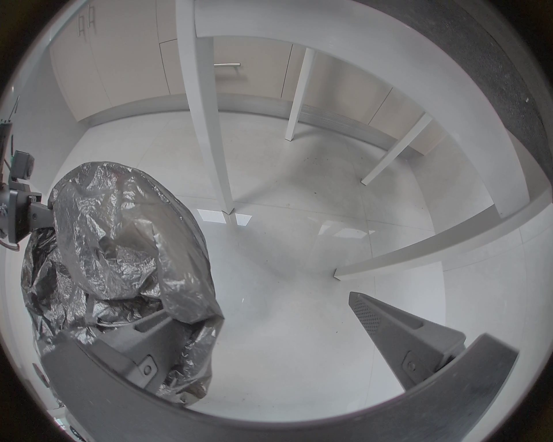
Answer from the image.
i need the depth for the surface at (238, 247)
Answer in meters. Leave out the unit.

0.347

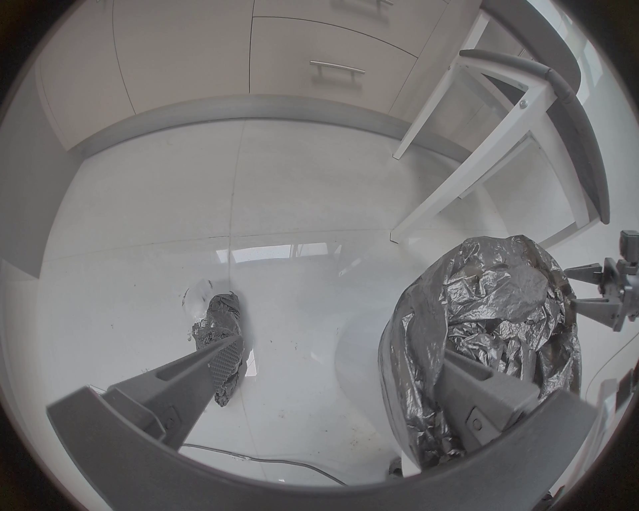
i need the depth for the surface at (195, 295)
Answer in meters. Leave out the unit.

0.197

